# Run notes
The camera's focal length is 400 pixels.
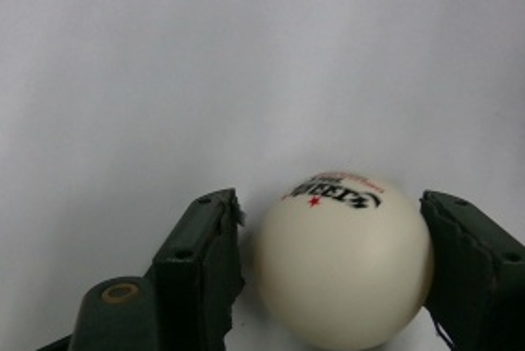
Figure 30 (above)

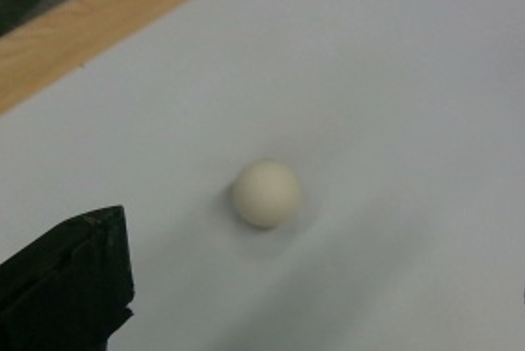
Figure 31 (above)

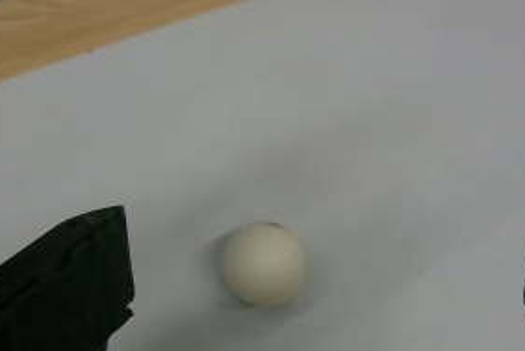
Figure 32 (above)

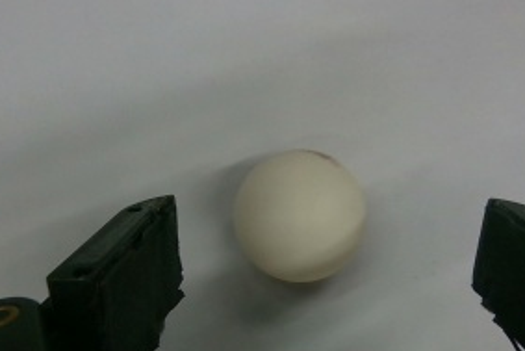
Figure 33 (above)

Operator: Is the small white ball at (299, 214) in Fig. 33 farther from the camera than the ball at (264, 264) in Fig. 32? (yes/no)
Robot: No
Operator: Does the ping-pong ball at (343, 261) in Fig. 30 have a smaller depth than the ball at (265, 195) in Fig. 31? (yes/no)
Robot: Yes
